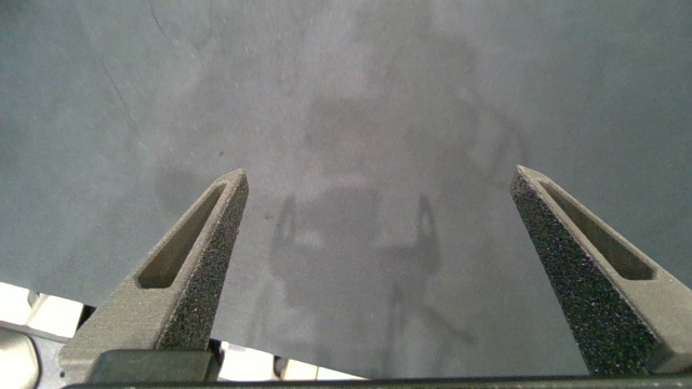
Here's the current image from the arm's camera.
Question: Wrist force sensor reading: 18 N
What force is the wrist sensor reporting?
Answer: 18 N

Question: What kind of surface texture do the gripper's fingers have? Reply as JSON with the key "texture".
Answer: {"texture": "speckled and grainy"}

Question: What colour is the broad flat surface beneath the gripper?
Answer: The surface is dark grey.

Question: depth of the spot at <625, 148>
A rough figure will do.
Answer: 0.28 metres

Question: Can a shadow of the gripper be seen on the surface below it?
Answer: Yes, it can.

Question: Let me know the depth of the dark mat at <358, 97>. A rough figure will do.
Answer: 0.27 metres

